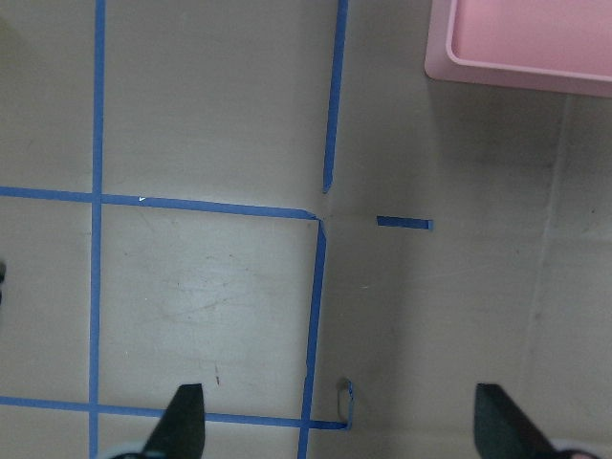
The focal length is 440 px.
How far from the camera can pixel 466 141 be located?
0.46m

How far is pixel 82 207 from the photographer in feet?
1.55

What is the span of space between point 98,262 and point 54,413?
0.19 m

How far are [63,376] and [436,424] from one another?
1.412 ft

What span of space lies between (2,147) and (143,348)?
261mm

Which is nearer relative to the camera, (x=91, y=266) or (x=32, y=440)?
(x=91, y=266)

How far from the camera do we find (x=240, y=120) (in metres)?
0.46

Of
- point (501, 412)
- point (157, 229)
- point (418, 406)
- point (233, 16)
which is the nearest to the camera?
point (501, 412)

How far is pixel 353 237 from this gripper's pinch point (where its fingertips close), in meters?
0.32

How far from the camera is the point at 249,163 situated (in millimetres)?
466

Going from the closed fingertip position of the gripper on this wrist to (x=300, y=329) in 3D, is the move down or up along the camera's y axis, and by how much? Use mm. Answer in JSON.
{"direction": "down", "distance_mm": 54}

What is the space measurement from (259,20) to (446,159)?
237mm

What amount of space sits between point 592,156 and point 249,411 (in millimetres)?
467

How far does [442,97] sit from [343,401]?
351mm

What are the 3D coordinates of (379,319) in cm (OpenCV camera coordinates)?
(7.7, 10.1, 49.2)

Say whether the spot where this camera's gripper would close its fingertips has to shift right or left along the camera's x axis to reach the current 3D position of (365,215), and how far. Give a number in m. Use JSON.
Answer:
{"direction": "right", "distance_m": 0.048}

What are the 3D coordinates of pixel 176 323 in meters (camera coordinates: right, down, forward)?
(-0.149, 0.106, 0.492)

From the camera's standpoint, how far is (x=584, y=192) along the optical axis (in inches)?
18.49

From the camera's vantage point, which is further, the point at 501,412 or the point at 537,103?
the point at 537,103

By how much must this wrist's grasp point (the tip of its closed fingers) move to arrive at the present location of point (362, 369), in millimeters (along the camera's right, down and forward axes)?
(48, 101, 340)

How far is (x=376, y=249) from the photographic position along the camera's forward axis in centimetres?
47.9

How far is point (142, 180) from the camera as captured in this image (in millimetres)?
468

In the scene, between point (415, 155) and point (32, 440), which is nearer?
point (415, 155)

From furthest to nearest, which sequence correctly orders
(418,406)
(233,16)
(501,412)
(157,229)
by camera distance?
(418,406)
(157,229)
(233,16)
(501,412)

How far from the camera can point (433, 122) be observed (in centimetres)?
45.9

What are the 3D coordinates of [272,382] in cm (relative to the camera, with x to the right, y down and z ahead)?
(-4.3, 17.5, 50.3)

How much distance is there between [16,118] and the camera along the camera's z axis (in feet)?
1.50
